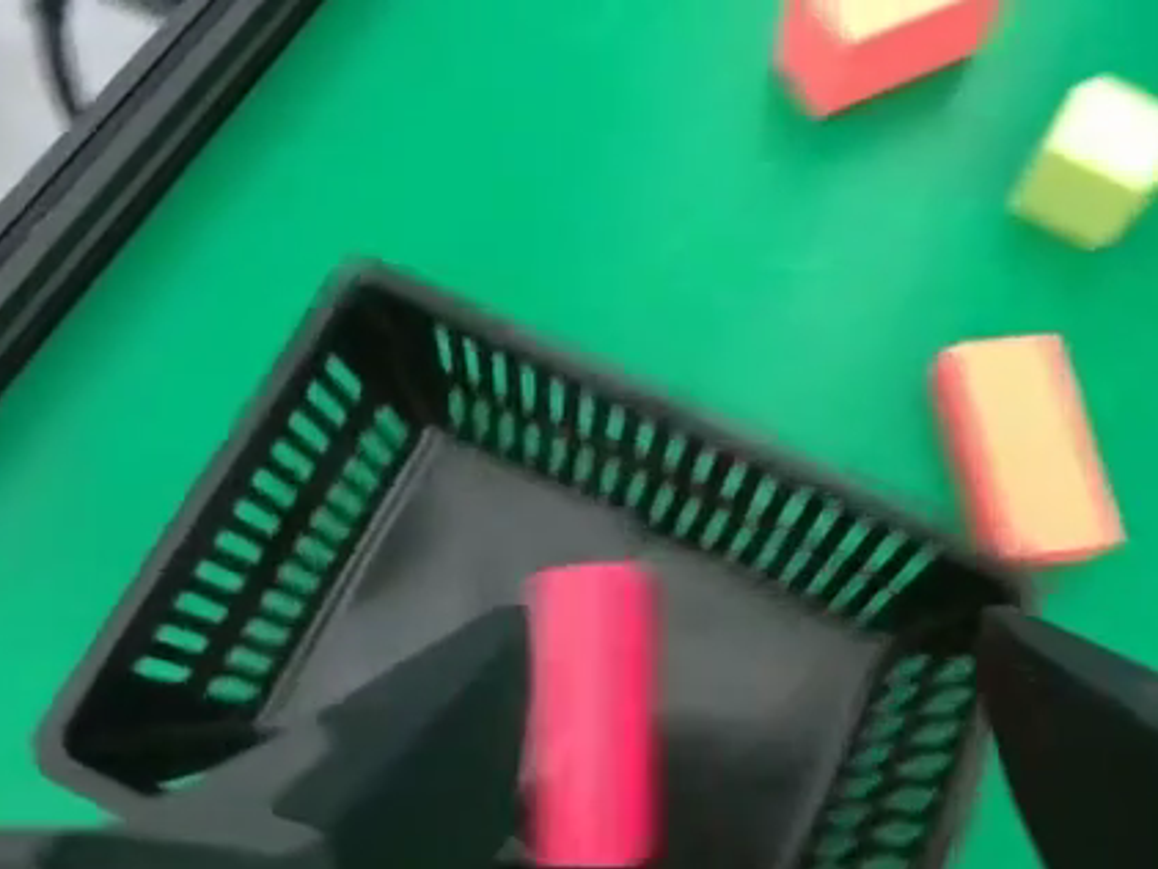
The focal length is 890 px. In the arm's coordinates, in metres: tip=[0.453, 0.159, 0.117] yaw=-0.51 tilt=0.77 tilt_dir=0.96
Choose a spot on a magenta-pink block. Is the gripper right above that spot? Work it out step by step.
Magenta-pink block: at (590, 708)
Where the gripper would land: (676, 773)
Error right in the image ≈ -0.021 m
Error up in the image ≈ 0.011 m
Image right, in the arm's axes = (cos(yaw), sin(yaw)) = (cos(-0.51), sin(-0.51)) = (0.873, -0.488)
Image up, in the arm's axes = (-sin(yaw), cos(yaw)) = (0.488, 0.873)
Move = error right * image right + error up * image up = -0.021 * (0.873, -0.488) + 0.011 * (0.488, 0.873) = (-0.013, 0.020) m
New position = tip + move = (0.453, 0.159) + (-0.013, 0.020) = (0.440, 0.179) m
Length of the move = sqrt((-0.013)^2 + 0.020^2) = 0.024 m
Lined up (within 0.02 m)? 0.024 >= 0.02, so no
